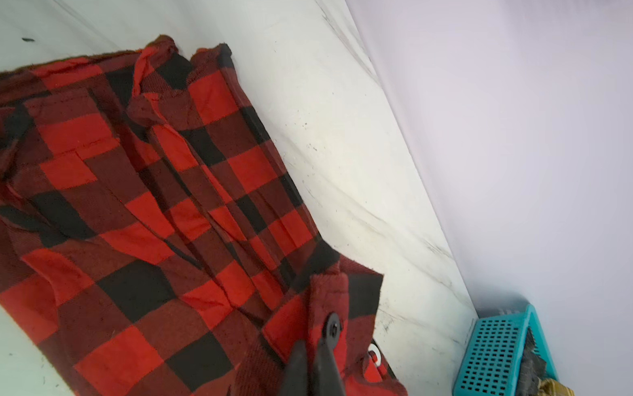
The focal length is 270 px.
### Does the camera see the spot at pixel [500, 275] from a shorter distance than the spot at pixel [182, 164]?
no

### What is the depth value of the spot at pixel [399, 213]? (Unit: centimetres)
The spot at pixel [399, 213] sits about 49.4 centimeters away.

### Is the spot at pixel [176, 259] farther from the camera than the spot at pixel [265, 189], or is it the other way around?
It's the spot at pixel [265, 189].

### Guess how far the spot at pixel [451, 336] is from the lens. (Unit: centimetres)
The camera is 55.0 centimeters from the spot at pixel [451, 336].

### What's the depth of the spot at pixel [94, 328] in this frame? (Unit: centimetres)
Roughly 19.2 centimeters.

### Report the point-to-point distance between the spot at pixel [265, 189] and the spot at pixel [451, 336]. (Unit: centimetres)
My estimate is 49.4 centimeters.

